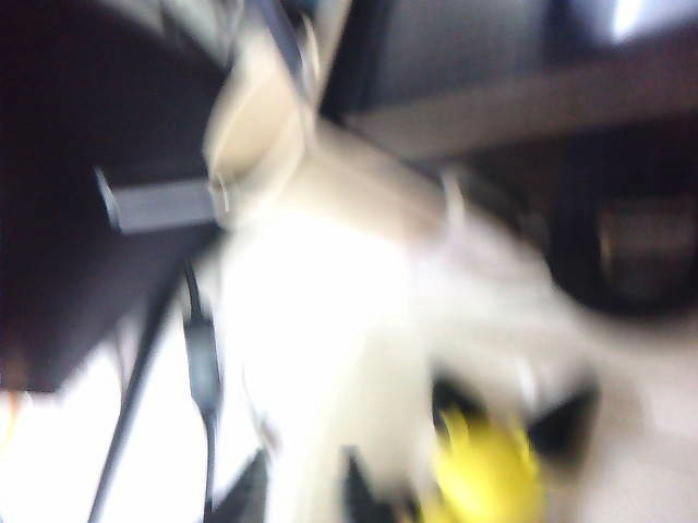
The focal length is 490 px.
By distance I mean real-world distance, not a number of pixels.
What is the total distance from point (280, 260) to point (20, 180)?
0.147 meters

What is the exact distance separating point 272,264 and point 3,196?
0.150 metres

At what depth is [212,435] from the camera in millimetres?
318

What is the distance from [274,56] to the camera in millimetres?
194

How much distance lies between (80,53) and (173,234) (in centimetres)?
13.9

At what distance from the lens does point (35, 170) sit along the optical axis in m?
0.249

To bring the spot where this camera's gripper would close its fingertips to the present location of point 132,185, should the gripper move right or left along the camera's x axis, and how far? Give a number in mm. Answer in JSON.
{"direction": "left", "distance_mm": 75}

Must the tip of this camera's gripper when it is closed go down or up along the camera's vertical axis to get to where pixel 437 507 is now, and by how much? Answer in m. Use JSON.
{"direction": "down", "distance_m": 0.039}

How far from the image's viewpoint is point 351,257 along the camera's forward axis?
0.270 m

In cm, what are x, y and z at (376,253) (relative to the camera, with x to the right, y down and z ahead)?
(1.1, -0.3, 25.6)

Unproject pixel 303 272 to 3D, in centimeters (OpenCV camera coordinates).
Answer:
(-3.1, 0.8, 29.9)

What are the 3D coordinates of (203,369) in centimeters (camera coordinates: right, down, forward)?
(-10.2, 7.4, 33.4)

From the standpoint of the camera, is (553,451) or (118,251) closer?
(553,451)

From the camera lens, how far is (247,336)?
32.6cm

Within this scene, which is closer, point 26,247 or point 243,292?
point 26,247

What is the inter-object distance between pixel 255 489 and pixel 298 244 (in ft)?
0.781

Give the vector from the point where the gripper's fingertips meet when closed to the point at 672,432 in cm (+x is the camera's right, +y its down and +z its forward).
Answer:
(9.4, 0.9, 3.7)

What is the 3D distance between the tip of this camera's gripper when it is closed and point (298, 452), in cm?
17.0

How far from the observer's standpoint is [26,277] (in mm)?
318

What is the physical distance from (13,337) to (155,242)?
0.477ft

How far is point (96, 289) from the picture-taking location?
35.0cm

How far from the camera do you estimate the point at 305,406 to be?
0.260 meters

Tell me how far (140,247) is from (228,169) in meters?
0.158

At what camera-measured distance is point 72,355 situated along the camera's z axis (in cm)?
41.4

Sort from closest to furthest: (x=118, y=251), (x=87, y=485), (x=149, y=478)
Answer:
(x=118, y=251) → (x=149, y=478) → (x=87, y=485)

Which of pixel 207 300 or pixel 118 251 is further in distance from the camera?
pixel 207 300

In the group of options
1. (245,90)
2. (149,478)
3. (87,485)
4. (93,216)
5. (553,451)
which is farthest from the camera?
(87,485)
